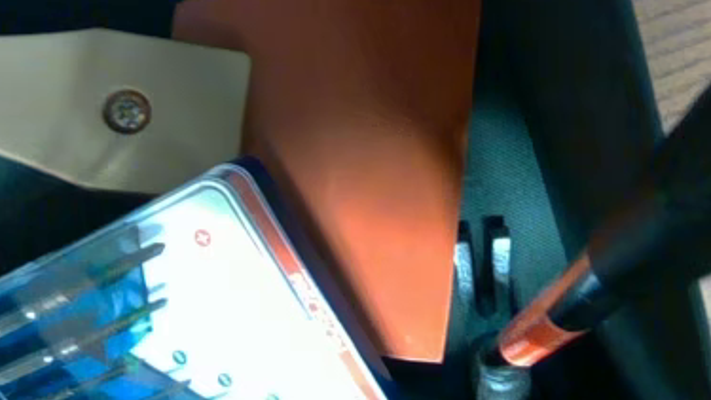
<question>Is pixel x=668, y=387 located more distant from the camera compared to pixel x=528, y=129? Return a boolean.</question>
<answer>false</answer>
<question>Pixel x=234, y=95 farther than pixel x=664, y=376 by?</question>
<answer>Approximately 0.025 metres.</answer>
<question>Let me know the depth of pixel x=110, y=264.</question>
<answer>Somewhere near 0.134 metres.</answer>
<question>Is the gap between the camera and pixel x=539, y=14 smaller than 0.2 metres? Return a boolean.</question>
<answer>true</answer>
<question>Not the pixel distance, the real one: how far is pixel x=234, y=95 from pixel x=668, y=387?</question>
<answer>0.110 metres</answer>
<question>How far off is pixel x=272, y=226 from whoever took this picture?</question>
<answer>About 0.128 metres from the camera.</answer>
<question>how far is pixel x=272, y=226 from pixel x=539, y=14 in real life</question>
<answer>0.071 metres or so.</answer>
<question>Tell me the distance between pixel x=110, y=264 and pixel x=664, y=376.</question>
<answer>Approximately 0.116 metres.</answer>
